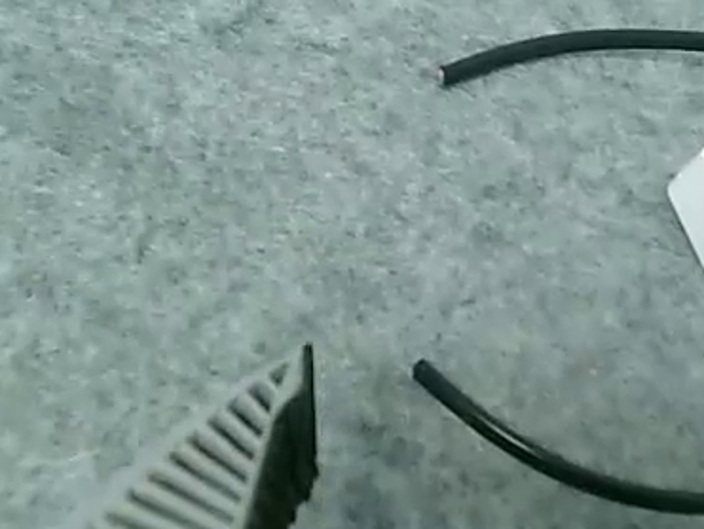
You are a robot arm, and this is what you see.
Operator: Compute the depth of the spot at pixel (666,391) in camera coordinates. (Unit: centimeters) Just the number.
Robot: 17.7
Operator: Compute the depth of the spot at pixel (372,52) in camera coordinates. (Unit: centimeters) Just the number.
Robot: 20.3
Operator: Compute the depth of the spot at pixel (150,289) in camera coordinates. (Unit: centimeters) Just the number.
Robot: 17.0
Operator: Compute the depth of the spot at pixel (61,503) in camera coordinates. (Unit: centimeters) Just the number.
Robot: 15.1
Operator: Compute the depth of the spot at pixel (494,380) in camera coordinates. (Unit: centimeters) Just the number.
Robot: 17.2
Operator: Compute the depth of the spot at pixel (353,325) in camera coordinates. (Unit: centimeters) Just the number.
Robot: 17.3
